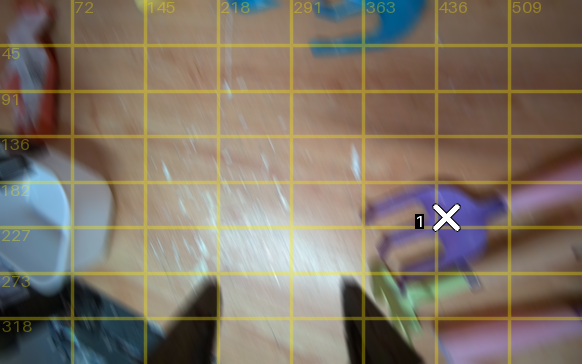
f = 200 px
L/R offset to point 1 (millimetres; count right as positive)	148
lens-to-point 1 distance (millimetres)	188
